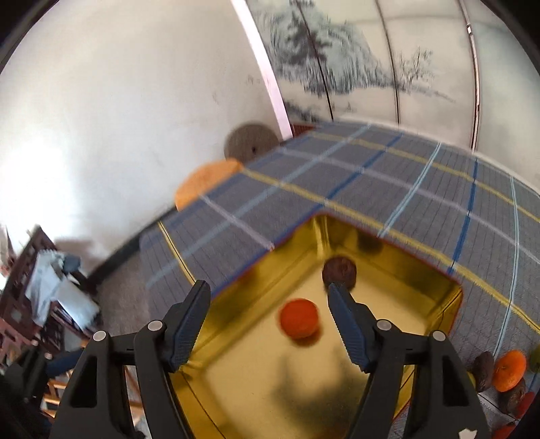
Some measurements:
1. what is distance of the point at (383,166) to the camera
It's 32.9 cm away.
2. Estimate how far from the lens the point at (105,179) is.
Close to 112.8 cm.
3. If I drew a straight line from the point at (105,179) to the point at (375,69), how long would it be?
The distance is about 183.3 cm.
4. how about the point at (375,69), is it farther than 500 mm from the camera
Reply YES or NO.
YES.
